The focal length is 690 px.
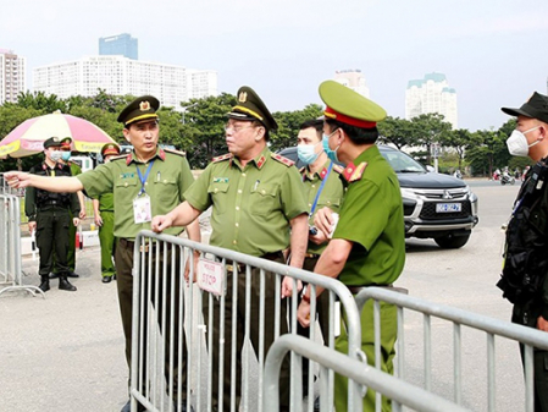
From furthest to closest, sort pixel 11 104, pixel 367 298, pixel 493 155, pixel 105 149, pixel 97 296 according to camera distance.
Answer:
pixel 493 155
pixel 11 104
pixel 105 149
pixel 97 296
pixel 367 298

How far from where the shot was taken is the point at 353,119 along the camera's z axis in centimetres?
313

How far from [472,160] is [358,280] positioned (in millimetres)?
76385

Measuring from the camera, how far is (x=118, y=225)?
15.3ft

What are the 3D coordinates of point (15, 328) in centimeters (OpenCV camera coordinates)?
(-246, 116, 650)

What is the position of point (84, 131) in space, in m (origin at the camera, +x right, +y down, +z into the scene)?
(-4.41, -1.73, 15.90)

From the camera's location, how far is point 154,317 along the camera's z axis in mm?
3889

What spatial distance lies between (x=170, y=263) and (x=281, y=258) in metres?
0.65

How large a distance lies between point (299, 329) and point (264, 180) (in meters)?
0.95

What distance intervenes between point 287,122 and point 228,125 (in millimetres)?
64532

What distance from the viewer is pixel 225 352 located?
366cm

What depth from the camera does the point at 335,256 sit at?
2.96 metres

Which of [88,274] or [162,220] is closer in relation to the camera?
[162,220]

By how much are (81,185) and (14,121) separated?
5042 cm

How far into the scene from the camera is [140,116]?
182 inches

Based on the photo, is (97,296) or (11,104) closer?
(97,296)

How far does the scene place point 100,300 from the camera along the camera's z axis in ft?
25.6

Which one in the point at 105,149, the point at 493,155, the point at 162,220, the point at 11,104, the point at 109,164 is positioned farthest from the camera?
the point at 493,155

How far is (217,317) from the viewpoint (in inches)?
145

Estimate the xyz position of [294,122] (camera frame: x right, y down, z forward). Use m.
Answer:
(2.05, -8.22, 67.84)

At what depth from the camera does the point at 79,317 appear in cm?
694

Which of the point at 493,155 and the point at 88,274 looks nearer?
the point at 88,274

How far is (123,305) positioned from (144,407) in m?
0.67
